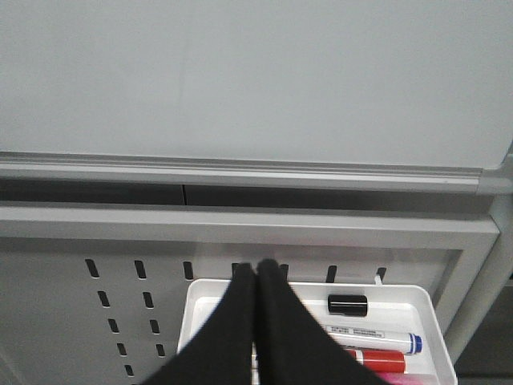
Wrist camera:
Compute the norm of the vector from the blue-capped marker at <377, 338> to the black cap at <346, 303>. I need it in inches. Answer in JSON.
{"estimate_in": 1.5}
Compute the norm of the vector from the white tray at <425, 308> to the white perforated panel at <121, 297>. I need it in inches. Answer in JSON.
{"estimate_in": 10.4}
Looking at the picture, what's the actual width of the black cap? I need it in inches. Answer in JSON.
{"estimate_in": 0.7}
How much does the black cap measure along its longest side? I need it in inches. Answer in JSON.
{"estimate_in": 1.3}
